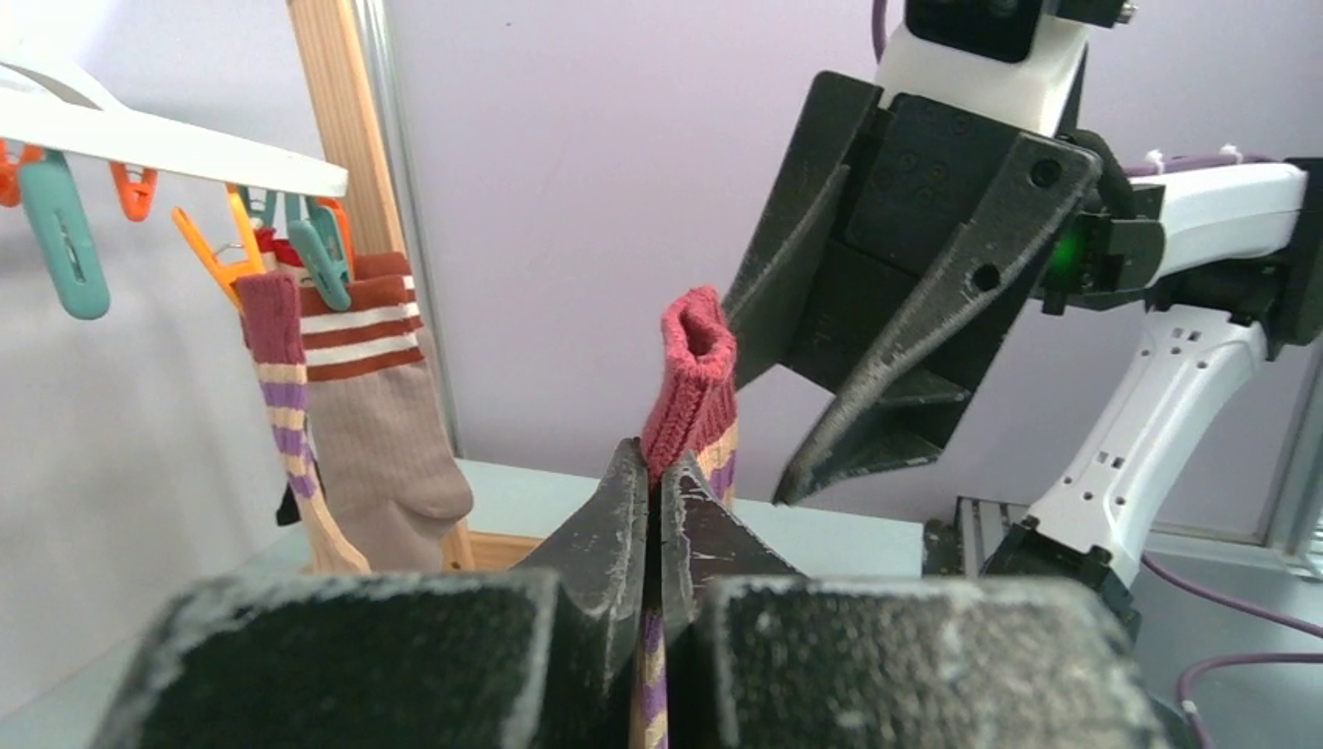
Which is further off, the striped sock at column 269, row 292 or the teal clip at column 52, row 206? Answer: The striped sock is the farther one.
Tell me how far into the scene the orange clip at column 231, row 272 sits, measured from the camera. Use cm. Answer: 30.8 centimetres from the camera.
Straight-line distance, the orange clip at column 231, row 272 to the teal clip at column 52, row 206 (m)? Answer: ~0.067 metres
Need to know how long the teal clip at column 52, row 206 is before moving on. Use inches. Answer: Roughly 2.3 inches at its longest.
